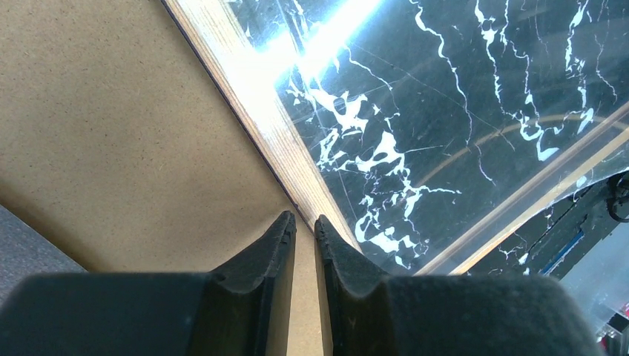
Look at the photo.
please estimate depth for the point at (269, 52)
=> Its depth is about 0.135 m.
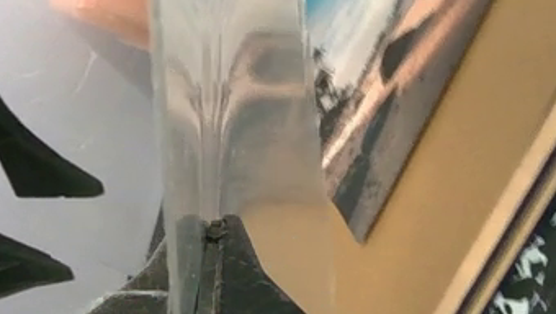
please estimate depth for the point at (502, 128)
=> Its depth is about 0.454 m.
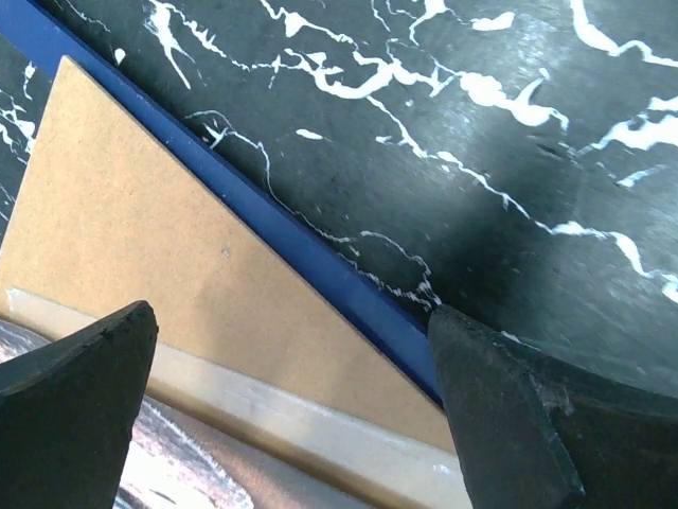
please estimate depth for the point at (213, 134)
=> Its depth is about 0.184 m.
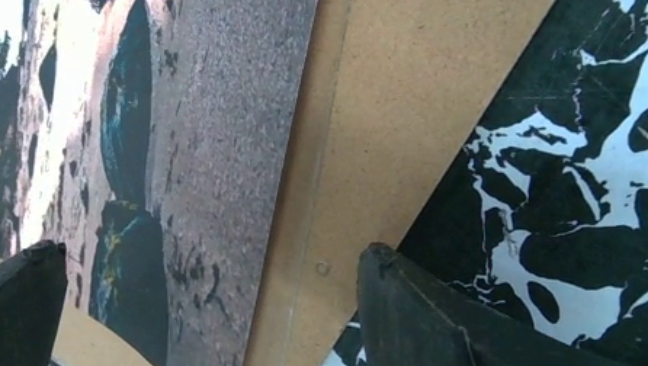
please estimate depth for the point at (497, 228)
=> Its depth is about 0.145 m.
